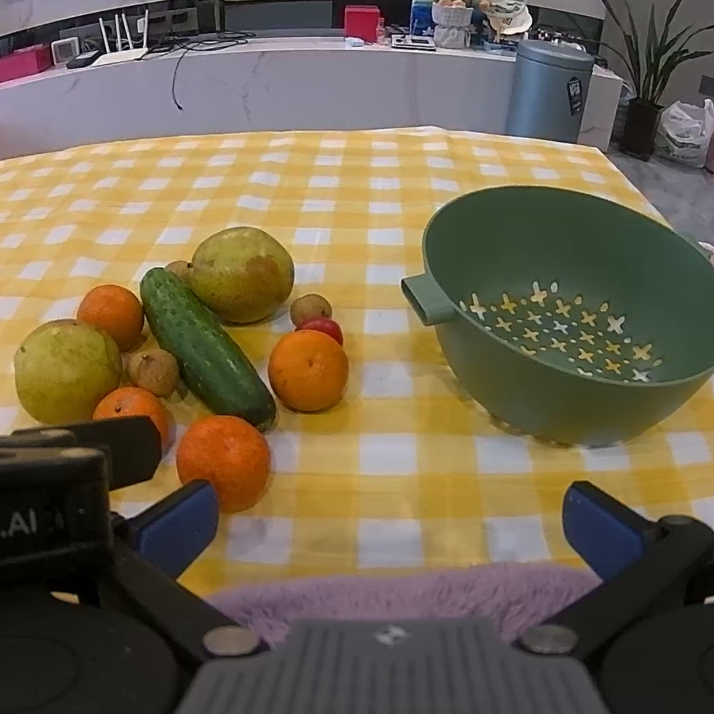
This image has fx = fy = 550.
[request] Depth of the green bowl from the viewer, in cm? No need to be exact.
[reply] About 38 cm
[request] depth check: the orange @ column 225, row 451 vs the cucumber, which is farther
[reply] The cucumber
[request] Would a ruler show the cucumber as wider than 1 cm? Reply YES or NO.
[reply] YES
